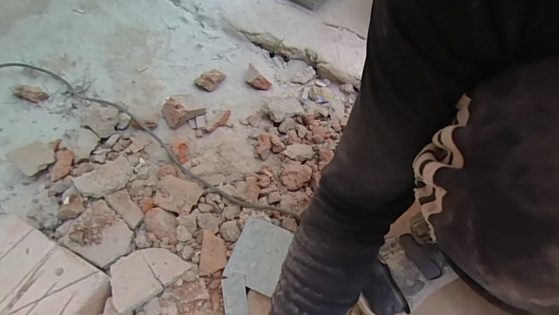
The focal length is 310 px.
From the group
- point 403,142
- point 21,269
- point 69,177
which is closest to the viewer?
point 403,142

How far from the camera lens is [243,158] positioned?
24.96 inches

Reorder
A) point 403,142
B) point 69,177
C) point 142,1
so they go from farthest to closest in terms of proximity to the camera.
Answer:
1. point 142,1
2. point 69,177
3. point 403,142

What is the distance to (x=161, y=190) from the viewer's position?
0.564 metres

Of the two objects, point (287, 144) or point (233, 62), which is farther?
point (233, 62)

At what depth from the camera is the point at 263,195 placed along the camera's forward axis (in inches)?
23.02

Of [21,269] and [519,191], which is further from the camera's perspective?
[21,269]

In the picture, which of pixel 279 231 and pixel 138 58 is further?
pixel 138 58

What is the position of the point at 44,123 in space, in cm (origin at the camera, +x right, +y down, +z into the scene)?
(-49.8, -7.2, 66.1)

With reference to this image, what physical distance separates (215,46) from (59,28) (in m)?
0.399

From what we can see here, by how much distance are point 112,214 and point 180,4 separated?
592mm

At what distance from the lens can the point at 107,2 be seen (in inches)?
33.87

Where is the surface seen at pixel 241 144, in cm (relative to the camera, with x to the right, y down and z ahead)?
(-7.9, -2.8, 65.3)

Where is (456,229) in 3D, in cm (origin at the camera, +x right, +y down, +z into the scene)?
(9.1, 3.7, 16.1)

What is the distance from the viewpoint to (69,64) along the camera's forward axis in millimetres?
730

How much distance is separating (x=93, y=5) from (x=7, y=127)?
1.364 ft

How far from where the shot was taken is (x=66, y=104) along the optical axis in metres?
0.684

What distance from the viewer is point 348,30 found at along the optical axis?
80.8cm

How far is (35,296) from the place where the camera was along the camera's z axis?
0.417 m

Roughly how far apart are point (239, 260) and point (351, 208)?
267 mm

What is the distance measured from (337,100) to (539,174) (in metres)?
0.653

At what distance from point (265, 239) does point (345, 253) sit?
0.745 ft

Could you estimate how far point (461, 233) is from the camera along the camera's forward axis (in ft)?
0.513
